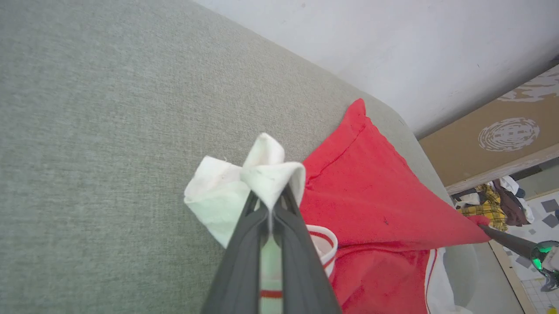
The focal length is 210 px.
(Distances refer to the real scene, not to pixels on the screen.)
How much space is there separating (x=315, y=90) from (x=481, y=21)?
609mm

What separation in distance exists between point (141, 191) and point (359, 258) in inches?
6.94

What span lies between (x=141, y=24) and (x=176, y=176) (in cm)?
16.0

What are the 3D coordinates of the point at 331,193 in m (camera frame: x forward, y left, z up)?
(0.210, -0.052, -0.042)

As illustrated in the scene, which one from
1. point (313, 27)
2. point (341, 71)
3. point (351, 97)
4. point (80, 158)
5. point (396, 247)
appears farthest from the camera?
point (341, 71)

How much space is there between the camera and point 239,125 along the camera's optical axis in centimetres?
19.1

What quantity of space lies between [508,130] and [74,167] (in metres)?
1.053

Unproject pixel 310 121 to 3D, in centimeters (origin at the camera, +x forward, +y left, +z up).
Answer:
(25.8, -3.9, 3.6)

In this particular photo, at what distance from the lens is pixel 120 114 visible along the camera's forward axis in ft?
0.451

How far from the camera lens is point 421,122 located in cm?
96.5

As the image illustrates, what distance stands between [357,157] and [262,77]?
156 mm

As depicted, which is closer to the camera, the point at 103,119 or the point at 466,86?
the point at 103,119

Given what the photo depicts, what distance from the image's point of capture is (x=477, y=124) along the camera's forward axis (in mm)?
767

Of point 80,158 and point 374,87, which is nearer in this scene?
point 80,158

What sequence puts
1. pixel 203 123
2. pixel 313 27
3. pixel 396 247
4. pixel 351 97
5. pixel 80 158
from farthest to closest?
pixel 313 27, pixel 351 97, pixel 396 247, pixel 203 123, pixel 80 158

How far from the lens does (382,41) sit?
57.1cm

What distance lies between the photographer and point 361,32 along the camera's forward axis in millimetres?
540

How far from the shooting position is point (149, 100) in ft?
0.506

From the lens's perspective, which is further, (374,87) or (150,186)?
(374,87)

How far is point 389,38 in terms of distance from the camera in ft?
1.861

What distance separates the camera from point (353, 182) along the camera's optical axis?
0.792ft

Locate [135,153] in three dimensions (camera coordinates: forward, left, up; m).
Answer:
(0.132, 0.089, -0.001)

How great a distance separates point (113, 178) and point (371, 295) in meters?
0.215
